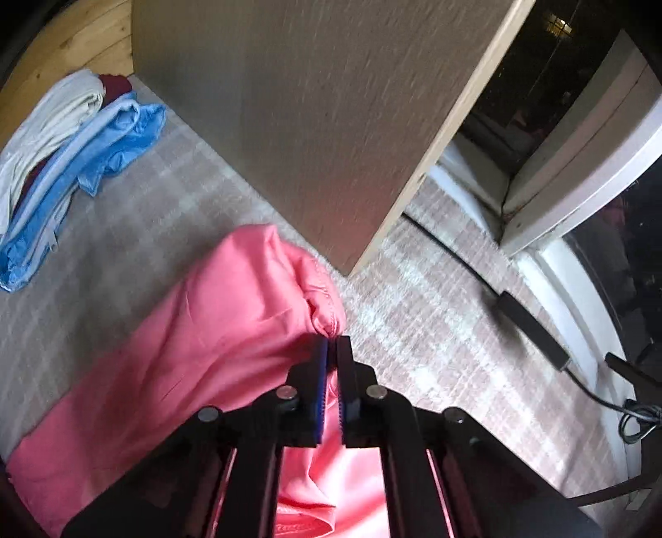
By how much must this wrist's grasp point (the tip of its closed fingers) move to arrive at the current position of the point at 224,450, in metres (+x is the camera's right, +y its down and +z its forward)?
(-0.032, 0.014, -0.073)

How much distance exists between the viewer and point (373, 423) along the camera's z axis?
0.068 meters

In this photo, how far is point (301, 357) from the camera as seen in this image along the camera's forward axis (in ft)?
0.428

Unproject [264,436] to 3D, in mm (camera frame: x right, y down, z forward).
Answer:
(-18, 42, 56)

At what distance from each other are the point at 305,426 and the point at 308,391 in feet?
0.050

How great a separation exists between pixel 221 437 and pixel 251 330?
3.06 inches

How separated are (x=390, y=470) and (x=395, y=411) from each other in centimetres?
2.1

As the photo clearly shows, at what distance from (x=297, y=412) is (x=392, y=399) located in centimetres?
3.0

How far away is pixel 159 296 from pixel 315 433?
14.1 cm

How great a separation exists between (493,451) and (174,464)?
8.6 cm

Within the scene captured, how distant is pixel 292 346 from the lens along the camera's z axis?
0.431ft

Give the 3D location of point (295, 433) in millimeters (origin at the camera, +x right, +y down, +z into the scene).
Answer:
(-10, 45, 63)

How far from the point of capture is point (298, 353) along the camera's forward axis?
131 millimetres

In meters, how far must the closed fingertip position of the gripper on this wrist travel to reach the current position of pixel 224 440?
0.079

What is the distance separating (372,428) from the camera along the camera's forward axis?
0.066 meters

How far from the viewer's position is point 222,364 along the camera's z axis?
0.415 feet

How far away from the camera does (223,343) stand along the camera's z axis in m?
0.129

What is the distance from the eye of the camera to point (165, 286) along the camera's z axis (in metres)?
0.146

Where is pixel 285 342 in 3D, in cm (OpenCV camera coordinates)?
(-2.4, 3.5, 13.1)

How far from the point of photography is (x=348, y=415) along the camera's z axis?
0.231 ft
